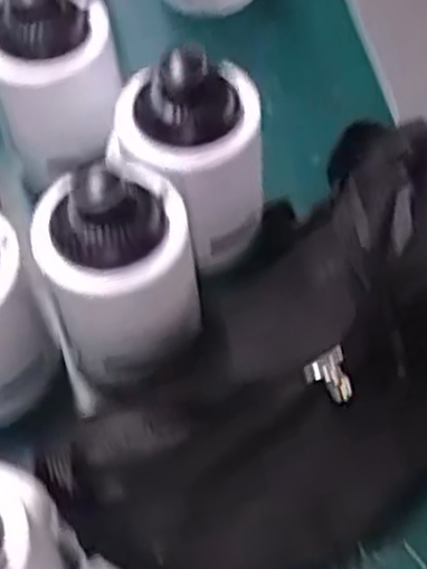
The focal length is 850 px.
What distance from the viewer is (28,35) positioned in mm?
474

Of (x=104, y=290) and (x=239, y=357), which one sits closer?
(x=104, y=290)

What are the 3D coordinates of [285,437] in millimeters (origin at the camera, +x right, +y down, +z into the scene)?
(35, 73, 402)

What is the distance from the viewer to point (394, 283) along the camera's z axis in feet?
1.359

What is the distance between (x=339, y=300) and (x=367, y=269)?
0.049m

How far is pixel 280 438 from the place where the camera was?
0.402m

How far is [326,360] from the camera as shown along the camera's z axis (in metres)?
0.403

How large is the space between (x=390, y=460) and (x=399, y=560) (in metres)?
0.049

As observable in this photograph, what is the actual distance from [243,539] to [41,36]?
287 mm

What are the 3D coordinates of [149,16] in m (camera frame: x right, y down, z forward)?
(-0.058, -0.238, 0.788)

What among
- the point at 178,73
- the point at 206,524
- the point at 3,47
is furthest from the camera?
the point at 3,47

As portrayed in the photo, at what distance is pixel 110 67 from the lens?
488 millimetres

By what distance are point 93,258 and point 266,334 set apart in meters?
0.117

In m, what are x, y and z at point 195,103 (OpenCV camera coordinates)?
(-0.009, -0.089, 0.432)

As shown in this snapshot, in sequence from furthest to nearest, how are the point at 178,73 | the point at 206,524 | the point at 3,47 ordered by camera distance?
the point at 3,47
the point at 178,73
the point at 206,524

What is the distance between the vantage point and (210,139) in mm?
434

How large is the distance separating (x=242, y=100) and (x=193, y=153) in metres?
0.039

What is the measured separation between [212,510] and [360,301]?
12.2cm

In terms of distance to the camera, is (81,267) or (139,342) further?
(139,342)

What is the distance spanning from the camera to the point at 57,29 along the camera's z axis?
471 millimetres

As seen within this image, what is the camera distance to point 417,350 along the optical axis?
1.389ft

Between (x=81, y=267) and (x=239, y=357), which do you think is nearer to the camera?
(x=81, y=267)

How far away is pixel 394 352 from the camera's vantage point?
1.374 ft
